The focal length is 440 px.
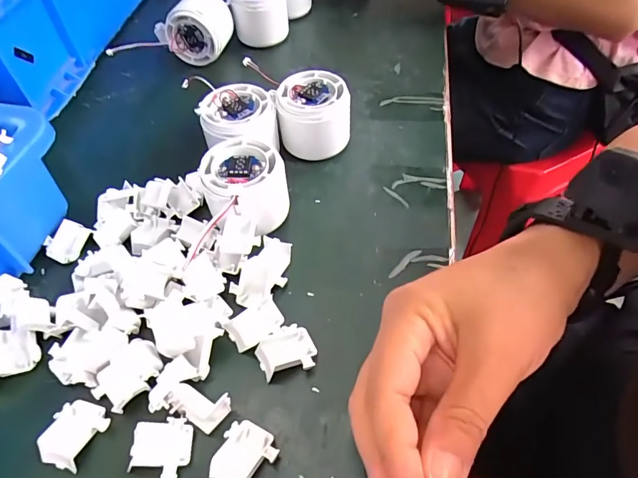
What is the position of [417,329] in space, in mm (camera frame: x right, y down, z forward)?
(43, 40, 194)

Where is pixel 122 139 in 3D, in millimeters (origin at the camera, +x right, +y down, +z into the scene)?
(-190, -96, 428)

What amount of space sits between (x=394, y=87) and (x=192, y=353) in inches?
12.33

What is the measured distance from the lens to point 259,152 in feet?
1.021

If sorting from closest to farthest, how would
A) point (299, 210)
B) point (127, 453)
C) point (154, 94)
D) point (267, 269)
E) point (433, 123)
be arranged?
point (127, 453) < point (267, 269) < point (299, 210) < point (433, 123) < point (154, 94)

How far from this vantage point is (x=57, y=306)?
0.946 ft

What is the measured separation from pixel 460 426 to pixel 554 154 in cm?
71.2

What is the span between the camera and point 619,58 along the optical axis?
636 mm

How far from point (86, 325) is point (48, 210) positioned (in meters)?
0.106

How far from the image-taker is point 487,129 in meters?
0.709

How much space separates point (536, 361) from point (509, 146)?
0.628 m

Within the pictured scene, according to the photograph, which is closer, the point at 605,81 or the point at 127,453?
the point at 127,453

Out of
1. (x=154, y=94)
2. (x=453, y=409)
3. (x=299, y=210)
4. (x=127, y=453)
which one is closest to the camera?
(x=453, y=409)

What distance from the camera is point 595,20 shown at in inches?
18.84

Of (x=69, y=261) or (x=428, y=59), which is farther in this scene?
(x=428, y=59)

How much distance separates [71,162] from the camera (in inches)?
17.02

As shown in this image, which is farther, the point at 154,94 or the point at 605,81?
the point at 605,81

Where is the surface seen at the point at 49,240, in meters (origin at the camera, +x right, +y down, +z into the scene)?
(-0.197, 0.001, 0.323)

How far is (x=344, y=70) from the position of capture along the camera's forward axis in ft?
1.462

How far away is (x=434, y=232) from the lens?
31.9 centimetres

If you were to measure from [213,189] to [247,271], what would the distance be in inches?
2.32

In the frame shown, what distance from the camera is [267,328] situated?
27.2cm

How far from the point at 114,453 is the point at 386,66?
0.404 metres
